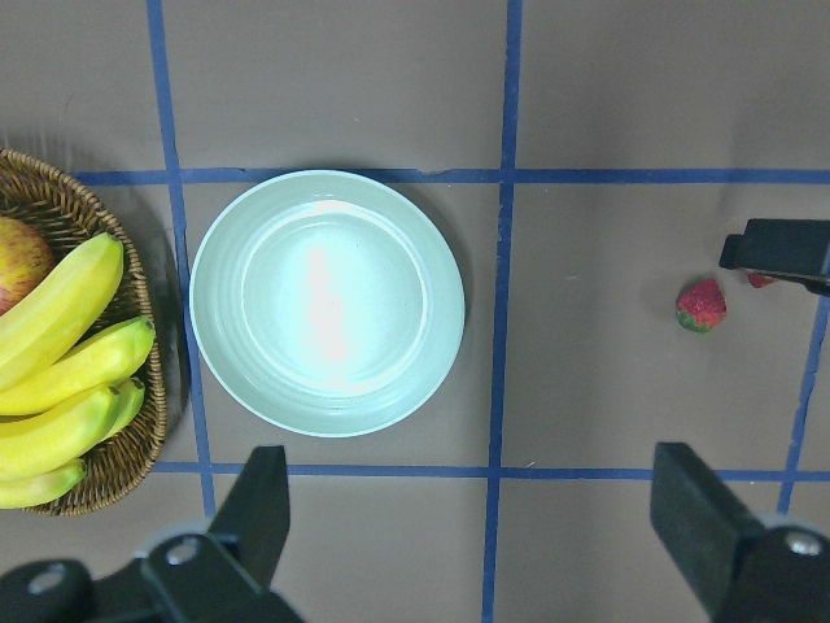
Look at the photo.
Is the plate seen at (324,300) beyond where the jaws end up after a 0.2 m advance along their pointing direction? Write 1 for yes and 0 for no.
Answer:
1
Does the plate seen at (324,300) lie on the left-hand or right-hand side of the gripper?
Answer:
left
